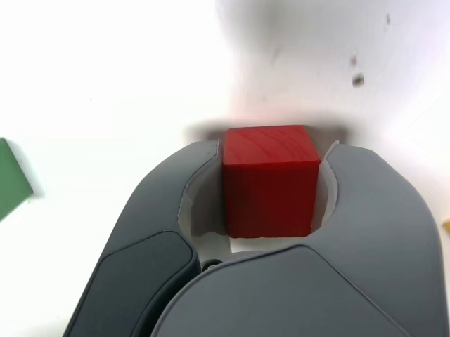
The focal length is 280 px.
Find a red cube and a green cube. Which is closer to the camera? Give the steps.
Red cube: pixel (271, 163), depth ~ 11.0 cm
Green cube: pixel (16, 189), depth ~ 16.6 cm
Comparison: 11.0 < 16.6
Answer: red cube
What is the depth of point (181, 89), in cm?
13.8
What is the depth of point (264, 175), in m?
0.112
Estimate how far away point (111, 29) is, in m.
0.127
